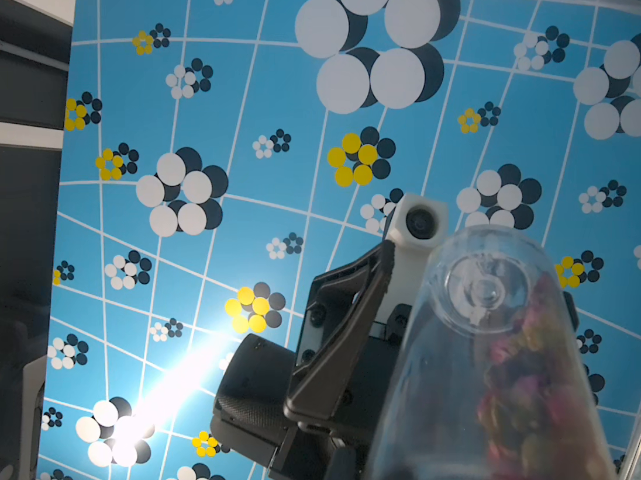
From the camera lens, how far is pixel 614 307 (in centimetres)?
53.6

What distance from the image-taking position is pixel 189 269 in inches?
26.75

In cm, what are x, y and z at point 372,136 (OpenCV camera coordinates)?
(8.1, -14.4, 57.8)

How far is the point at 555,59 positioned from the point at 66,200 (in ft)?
2.595

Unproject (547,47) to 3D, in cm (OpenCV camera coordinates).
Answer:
(30.9, -24.4, 51.1)

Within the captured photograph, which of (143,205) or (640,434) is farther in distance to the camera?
(143,205)

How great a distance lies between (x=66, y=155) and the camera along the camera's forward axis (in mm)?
690

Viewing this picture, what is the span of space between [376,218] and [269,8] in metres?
0.326

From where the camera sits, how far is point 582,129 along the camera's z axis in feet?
1.690

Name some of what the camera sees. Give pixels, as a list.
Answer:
- jar (469, 449)

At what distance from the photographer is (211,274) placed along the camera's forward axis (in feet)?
2.207

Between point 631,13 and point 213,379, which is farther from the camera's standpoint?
point 213,379

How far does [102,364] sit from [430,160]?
2.202 ft

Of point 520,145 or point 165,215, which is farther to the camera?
point 165,215

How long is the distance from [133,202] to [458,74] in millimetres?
547

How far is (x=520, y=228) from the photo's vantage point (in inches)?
21.72

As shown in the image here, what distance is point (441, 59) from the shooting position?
54.2 cm

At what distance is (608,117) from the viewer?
1.662 feet
